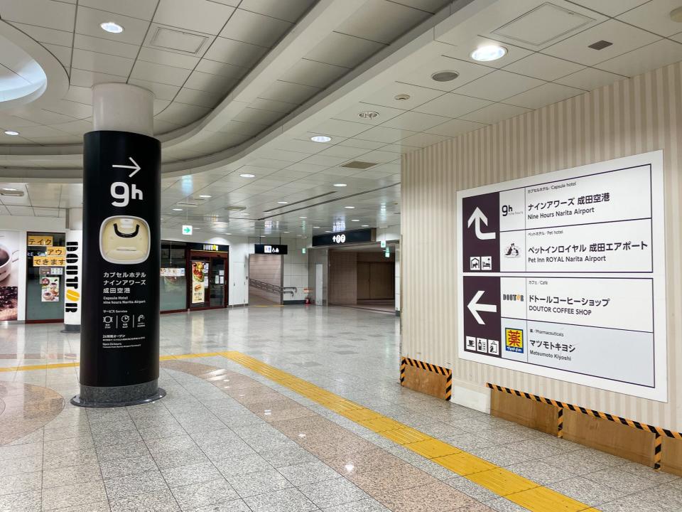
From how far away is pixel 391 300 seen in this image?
1316 inches

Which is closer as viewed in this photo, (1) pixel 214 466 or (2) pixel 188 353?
(1) pixel 214 466

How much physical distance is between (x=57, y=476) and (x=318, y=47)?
4527 mm

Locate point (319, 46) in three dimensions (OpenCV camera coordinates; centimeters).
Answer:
(-21, -207, 507)

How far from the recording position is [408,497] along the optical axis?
154 inches

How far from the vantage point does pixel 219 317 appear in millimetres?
19578

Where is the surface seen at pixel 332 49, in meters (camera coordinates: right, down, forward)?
(-0.08, -2.08, 5.16)

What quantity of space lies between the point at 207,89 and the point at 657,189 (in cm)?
522

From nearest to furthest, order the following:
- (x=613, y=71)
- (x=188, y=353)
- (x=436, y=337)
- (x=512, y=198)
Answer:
1. (x=613, y=71)
2. (x=512, y=198)
3. (x=436, y=337)
4. (x=188, y=353)

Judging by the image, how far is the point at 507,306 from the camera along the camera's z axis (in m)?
6.17

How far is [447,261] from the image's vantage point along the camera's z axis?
23.4 ft

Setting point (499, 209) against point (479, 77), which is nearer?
point (479, 77)

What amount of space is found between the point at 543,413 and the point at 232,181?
24.6ft

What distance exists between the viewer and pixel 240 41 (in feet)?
17.0

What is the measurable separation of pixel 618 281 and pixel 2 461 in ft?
19.5

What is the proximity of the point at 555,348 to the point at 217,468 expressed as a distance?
3.66 meters

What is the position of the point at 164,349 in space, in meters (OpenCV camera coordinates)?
(-3.96, 2.10, 11.50)

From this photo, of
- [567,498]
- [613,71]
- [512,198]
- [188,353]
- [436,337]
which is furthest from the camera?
[188,353]

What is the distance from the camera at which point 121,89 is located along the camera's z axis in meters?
6.48

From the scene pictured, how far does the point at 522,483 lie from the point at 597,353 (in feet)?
5.47

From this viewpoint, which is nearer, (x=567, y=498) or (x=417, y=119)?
(x=567, y=498)

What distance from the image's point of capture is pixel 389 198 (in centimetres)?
1303

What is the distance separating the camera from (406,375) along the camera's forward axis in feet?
25.6
